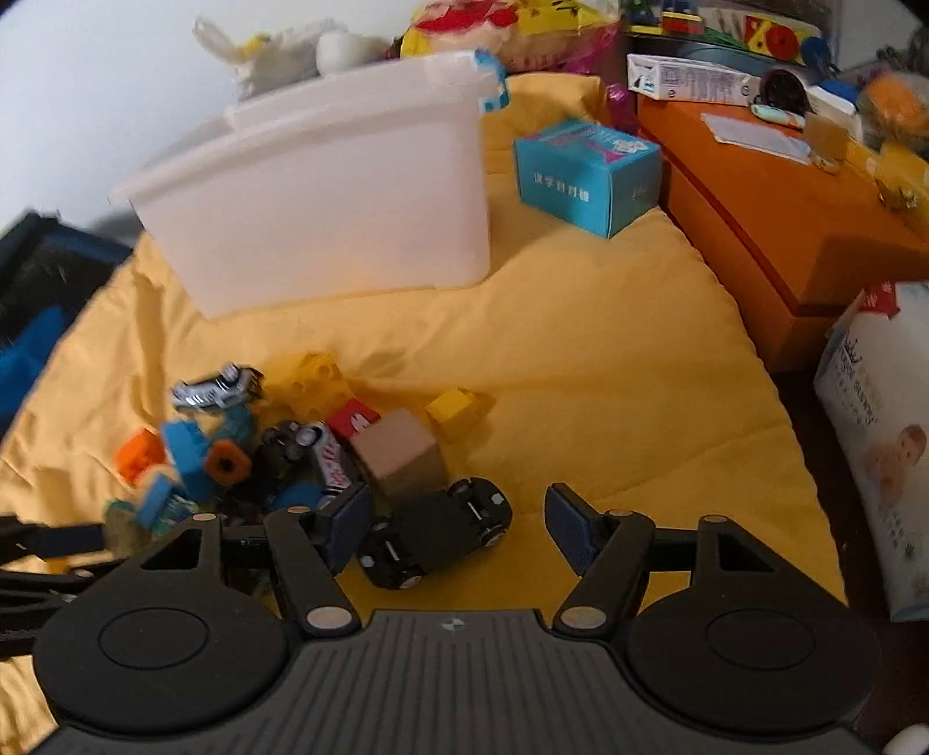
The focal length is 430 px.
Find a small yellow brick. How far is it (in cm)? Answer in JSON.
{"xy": [456, 410], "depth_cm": 20.2}
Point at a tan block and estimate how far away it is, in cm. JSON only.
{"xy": [400, 455], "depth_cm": 17.4}
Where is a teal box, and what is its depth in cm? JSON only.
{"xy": [586, 175], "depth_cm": 28.6}
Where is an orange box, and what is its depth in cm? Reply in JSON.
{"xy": [778, 197], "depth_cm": 17.7}
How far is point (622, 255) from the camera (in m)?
0.28
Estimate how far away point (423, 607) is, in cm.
15.7
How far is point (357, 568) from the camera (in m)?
0.17
